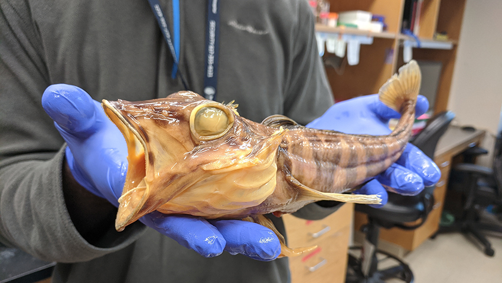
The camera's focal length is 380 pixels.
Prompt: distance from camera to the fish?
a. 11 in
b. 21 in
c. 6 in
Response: a

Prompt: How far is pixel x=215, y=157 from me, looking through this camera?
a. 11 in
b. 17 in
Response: a

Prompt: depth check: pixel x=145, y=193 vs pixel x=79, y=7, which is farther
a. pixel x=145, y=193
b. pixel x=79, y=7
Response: b

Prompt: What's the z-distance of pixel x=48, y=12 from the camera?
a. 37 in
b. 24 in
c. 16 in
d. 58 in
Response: c

